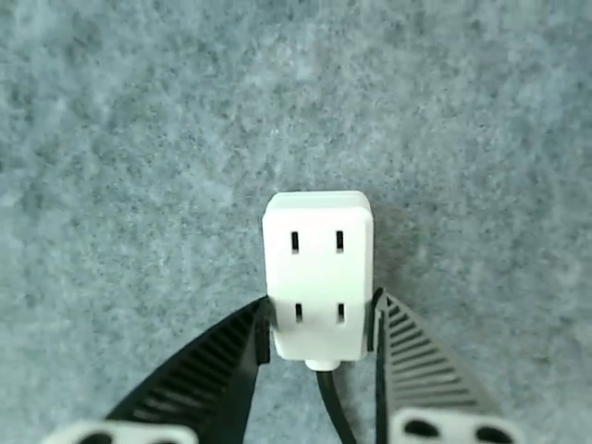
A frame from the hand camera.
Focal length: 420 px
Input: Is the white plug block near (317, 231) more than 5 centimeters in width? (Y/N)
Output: N.
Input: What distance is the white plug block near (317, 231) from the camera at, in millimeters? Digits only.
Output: 119
